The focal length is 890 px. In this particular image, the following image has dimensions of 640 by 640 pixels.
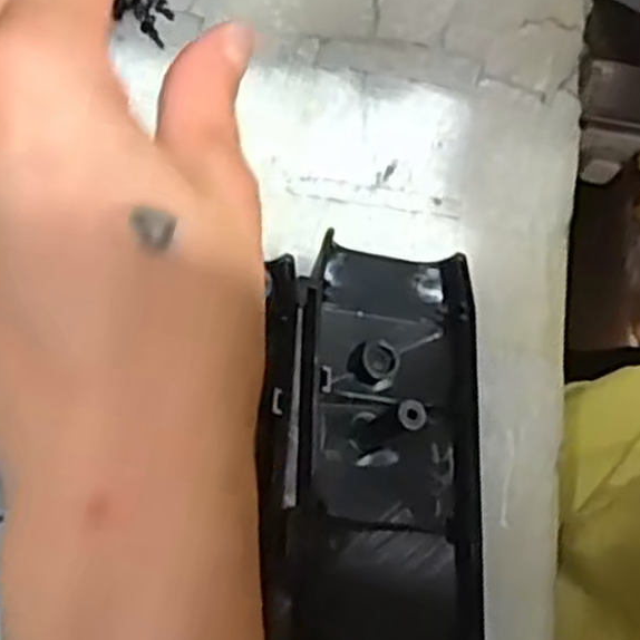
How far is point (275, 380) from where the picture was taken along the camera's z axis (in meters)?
0.260

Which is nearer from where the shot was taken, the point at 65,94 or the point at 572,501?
the point at 65,94

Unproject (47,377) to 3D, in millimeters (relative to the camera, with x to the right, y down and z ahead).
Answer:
(-46, 10, 147)

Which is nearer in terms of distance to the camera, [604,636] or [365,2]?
[604,636]

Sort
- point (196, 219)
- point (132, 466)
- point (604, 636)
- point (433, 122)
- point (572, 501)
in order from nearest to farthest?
point (132, 466)
point (196, 219)
point (604, 636)
point (433, 122)
point (572, 501)

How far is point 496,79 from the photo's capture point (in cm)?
32.3

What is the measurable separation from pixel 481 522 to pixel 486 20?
175mm

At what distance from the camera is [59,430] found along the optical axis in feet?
0.477

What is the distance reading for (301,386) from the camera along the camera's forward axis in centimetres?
25.9

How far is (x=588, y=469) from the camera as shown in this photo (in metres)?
0.374

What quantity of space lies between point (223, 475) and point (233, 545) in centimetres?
1.2

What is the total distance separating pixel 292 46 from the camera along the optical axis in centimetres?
31.6

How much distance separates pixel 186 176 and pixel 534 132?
0.185 m

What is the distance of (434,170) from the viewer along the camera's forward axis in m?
0.306

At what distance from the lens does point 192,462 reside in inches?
5.70

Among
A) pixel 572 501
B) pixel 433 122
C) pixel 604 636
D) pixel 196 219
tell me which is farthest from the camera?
pixel 572 501

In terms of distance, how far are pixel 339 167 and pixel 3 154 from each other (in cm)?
16.8

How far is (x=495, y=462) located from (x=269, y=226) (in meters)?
0.102

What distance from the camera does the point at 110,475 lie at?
0.465ft

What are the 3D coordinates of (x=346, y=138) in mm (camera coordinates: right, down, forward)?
(8, -60, 307)

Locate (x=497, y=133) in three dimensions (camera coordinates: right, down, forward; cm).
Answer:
(5.9, -6.2, 31.6)

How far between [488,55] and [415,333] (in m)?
0.108

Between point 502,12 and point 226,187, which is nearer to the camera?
point 226,187
